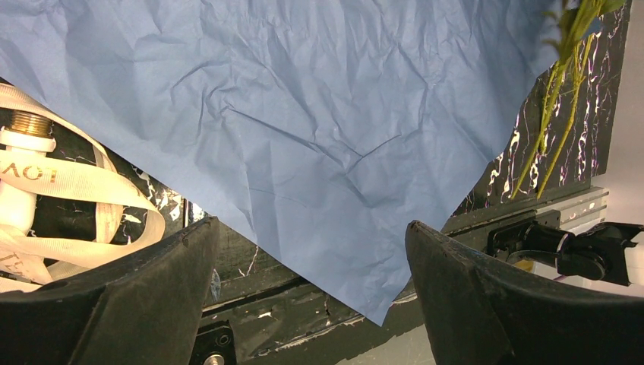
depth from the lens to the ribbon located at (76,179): 0.219m.
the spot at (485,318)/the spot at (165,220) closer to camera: The spot at (485,318).
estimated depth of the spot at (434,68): 0.389m.
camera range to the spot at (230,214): 0.293m.
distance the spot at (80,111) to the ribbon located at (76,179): 0.050m.
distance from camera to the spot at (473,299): 0.085m.
